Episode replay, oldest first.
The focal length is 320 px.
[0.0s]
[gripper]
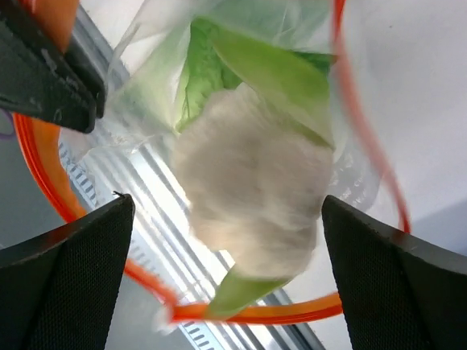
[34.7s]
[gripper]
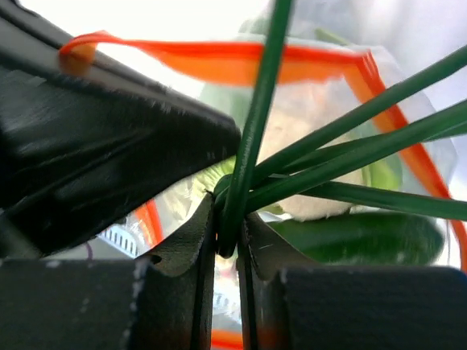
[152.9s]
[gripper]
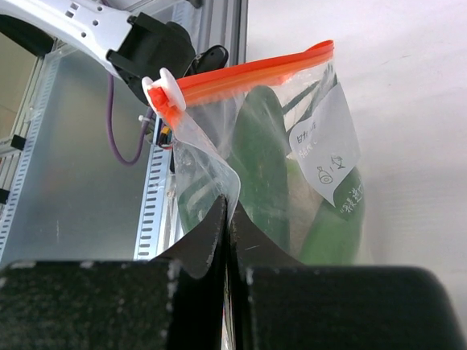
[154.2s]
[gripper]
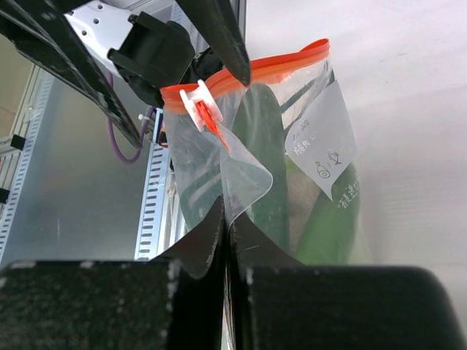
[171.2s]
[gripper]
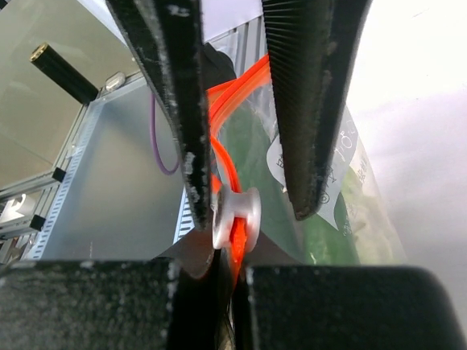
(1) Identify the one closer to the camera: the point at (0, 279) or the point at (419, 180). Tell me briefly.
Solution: The point at (0, 279) is nearer.
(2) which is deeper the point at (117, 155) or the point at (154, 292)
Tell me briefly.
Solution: My answer is the point at (117, 155).
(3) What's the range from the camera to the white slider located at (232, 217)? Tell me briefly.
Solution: About 0.088 m.
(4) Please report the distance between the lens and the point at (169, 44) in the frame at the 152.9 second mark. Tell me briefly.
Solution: 0.356 m from the camera.
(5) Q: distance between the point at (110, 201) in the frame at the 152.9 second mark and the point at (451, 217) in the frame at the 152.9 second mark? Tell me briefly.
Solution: Roughly 0.451 m.
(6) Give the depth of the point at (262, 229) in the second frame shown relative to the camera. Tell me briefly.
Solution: Somewhere near 0.109 m.
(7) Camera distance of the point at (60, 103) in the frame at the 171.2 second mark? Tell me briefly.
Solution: It's 1.528 m away.
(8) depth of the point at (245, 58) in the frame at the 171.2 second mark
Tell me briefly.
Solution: Roughly 0.609 m from the viewpoint.
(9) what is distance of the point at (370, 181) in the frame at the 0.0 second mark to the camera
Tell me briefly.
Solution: Somewhere near 0.330 m.
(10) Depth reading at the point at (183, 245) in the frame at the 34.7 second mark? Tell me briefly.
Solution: It's 0.091 m away.
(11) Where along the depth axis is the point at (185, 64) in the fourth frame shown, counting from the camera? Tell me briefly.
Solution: About 0.371 m.
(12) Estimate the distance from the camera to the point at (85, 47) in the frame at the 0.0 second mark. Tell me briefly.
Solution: Somewhere near 0.369 m.
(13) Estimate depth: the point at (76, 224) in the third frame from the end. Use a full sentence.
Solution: The camera is 0.518 m from the point at (76, 224) in the third frame from the end.
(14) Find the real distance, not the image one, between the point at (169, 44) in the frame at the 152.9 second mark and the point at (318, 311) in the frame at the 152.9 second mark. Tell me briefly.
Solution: 0.369 m or so.
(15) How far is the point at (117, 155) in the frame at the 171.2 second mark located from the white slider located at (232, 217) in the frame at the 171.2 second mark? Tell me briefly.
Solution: Best guess: 0.630 m.
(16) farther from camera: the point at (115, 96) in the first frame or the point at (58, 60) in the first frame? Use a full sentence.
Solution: The more distant is the point at (115, 96) in the first frame.
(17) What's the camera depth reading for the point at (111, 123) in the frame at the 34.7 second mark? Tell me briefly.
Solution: It's roughly 0.096 m from the lens.
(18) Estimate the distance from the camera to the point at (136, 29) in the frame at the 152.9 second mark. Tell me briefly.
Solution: I'd say 0.353 m.
